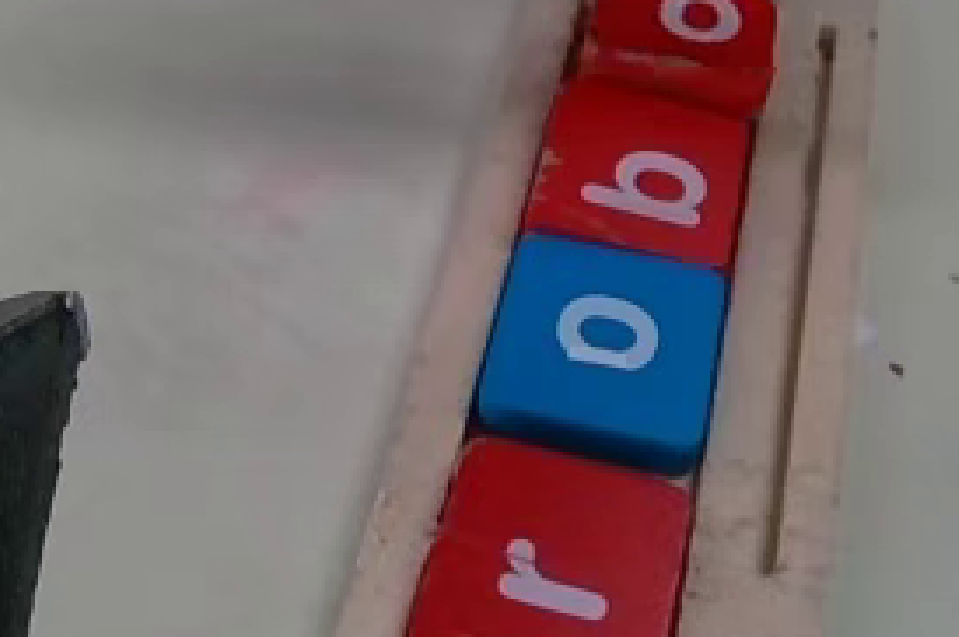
Estimate the blue block near [607, 337]'s real width, not how big it looks in the image. Use centimeters. 2.9
